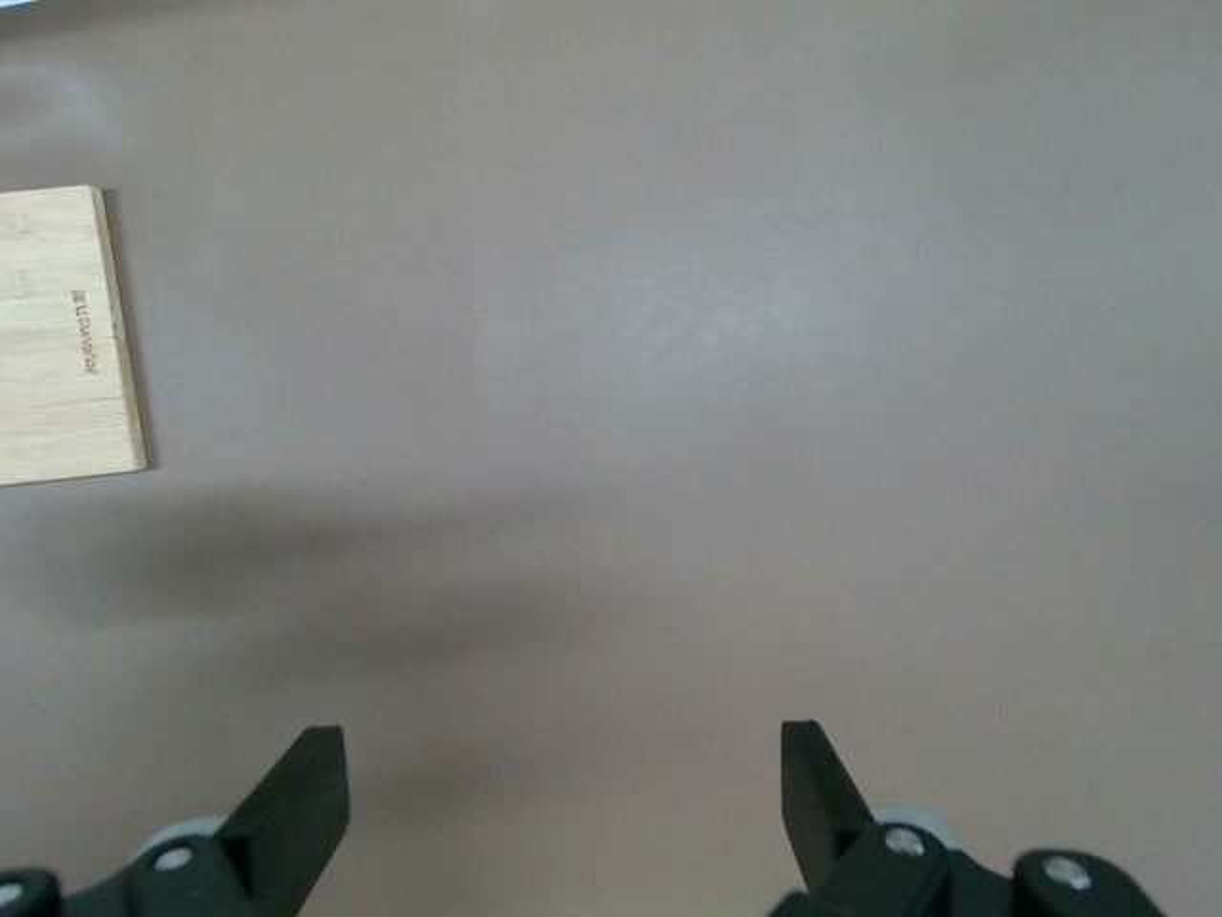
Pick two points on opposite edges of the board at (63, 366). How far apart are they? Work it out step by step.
True size ≈ 23.6 cm
Opposite edges: (48, 189), (73, 476)
Size in the image = √((73 - 48)² + (476 - 189)²) = 288 px
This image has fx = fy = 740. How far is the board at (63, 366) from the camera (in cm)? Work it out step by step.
Depth = focal length · true size / size in the image = 740 · 23.6 / 288 = 60.6 cm
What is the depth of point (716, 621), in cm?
65.8
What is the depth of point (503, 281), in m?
0.62
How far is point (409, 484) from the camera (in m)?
0.64
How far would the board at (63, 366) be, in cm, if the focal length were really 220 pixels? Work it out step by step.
Depth = focal length · true size / size in the image = 220 · 23.6 / 288 = 18.0 cm
